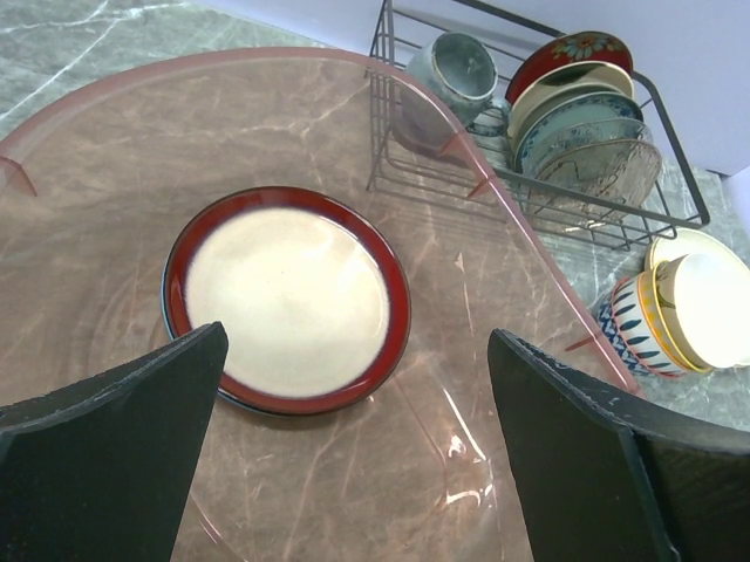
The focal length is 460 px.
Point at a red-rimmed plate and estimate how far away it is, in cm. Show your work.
Pixel: (302, 283)
Endpoints: (208, 206), (369, 393)
Apparent size = sqrt((369 - 208)^2 + (393 - 206)^2) = 247 px
True size: about 20.0 cm
Distance from the camera = focal length * true size / apparent size = 460 * 20.0 / 247 = 37.2 cm
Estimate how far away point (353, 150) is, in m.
0.51
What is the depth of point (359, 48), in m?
0.58
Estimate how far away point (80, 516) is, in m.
0.08
